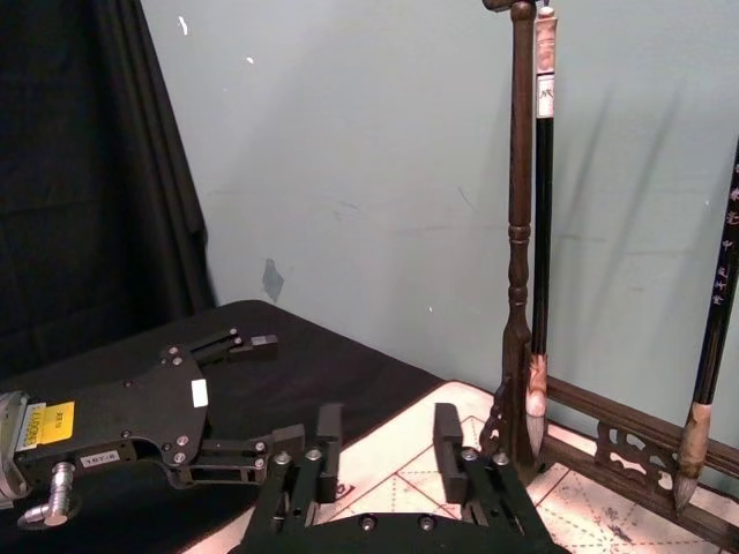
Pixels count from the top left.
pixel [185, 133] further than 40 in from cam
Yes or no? no
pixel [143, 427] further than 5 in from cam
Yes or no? yes
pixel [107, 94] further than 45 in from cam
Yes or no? no
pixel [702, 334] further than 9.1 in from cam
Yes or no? yes
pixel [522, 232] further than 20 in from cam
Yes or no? no
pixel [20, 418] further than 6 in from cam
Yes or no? yes
